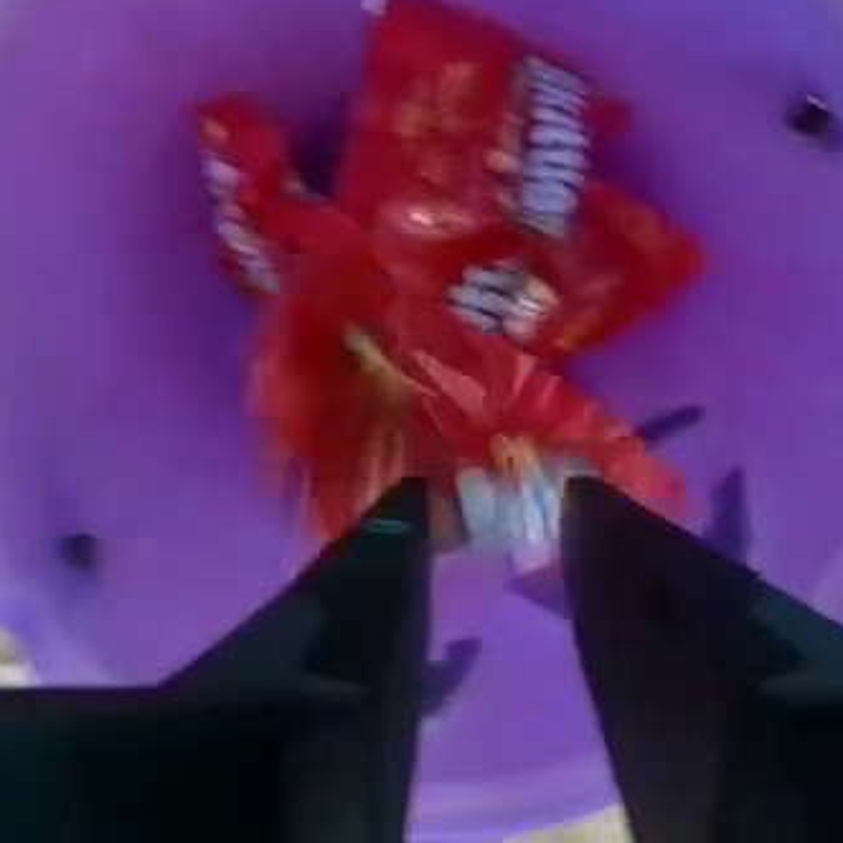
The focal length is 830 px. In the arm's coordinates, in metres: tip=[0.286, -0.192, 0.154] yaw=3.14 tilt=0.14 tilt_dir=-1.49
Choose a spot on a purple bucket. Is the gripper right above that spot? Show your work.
Purple bucket: at (67, 323)
Spot straight below the gripper: (498, 424)
Offset right in the image ~ -0.087 m
Offset up in the image ~ 0.016 m
Image right, in the arm's axes = (cos(yaw), sin(yaw)) = (cos(3.14), sin(3.14)) = (-1.000, 0.002)
Image up, in the arm's axes = (-sin(yaw), cos(yaw)) = (-0.002, -1.000)
Move = offset right * image right + offset up * image up = -0.087 * (-1.000, 0.002) + 0.016 * (-0.002, -1.000) = (0.087, -0.016) m
New position = tip + move = (0.286, -0.192) + (0.087, -0.016) = (0.373, -0.208) m
Length of the move = sqrt(0.087**2 + (-0.016)**2) = 0.088 m
Lined up (within 0.02 m)? 0.088 >= 0.02, so no
